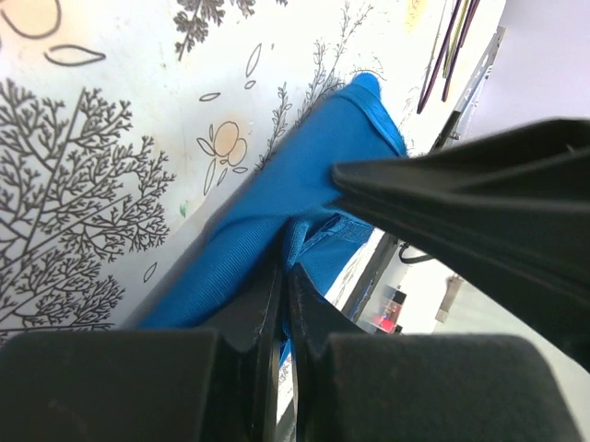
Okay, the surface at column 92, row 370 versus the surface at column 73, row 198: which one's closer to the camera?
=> The surface at column 92, row 370 is nearer.
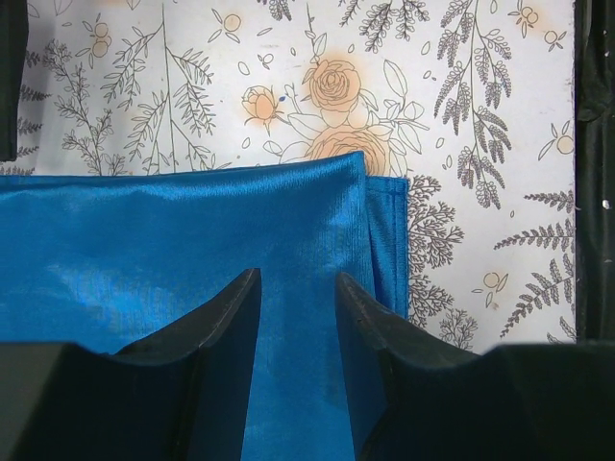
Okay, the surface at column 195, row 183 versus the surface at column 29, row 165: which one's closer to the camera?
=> The surface at column 195, row 183 is nearer.
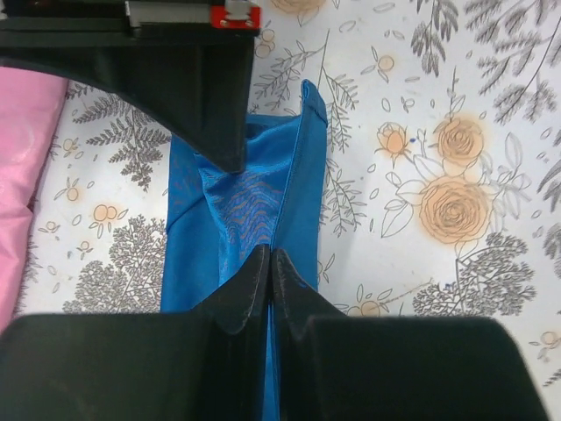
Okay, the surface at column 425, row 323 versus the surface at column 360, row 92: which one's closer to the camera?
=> The surface at column 425, row 323 is nearer.
